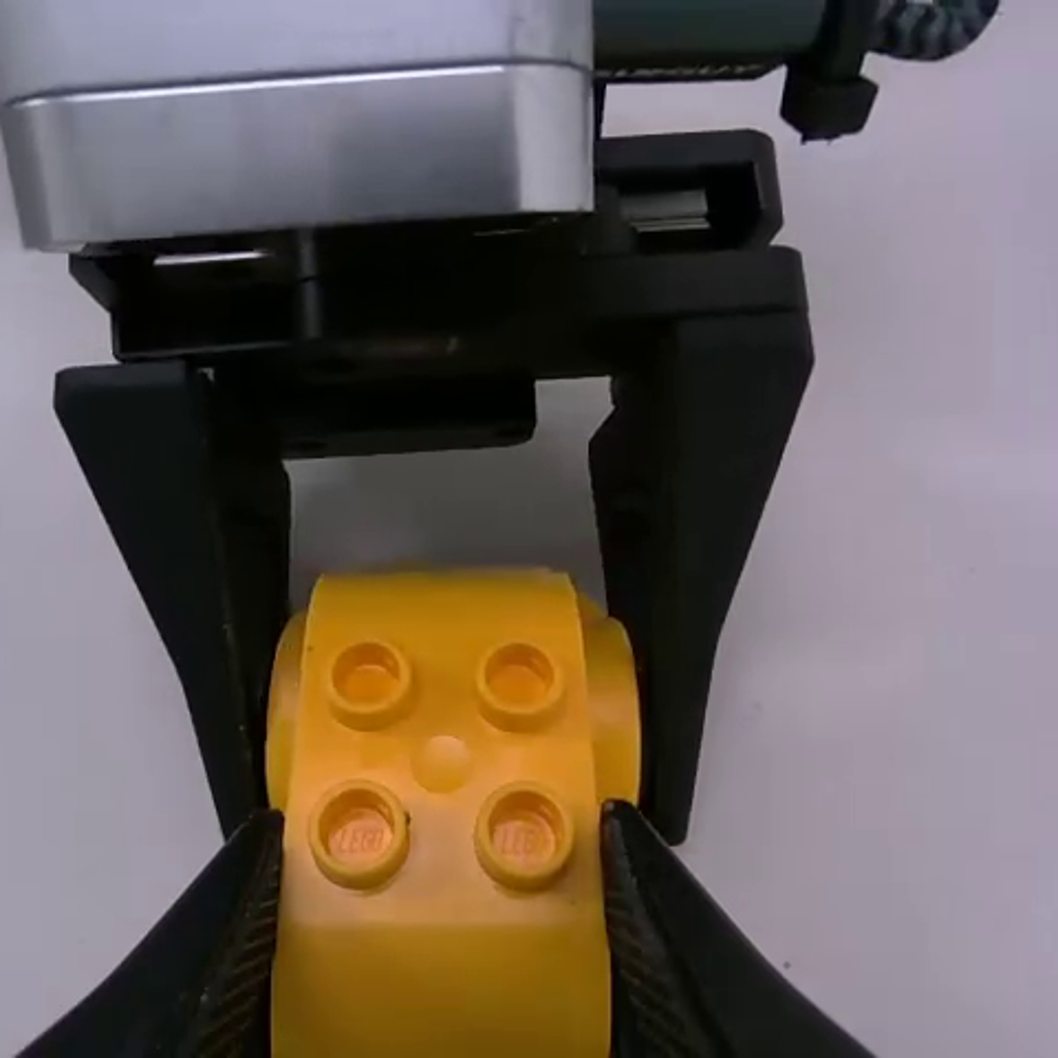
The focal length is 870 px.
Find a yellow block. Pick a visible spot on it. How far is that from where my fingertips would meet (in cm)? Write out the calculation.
Where the fingertips would meet: pixel (438, 856), depth: about 9.5 cm
Yellow block: pixel (457, 726), depth: about 9.3 cm
Ahead = object depth - fingertip depth = 9.3 - 9.5 = -0.2 cm
Right of the fingertips: about 0.2 cm
Down from the fingertips: about -1.5 cm
Distance = sqrt(ahead^2 + right^2 + down^2) = sqrt((-0.2)^2 + 0.2^2 + (-1.5)^2) = 1.5 cm
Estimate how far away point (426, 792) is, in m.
0.089
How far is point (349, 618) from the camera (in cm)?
10.1
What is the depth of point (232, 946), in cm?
7.0
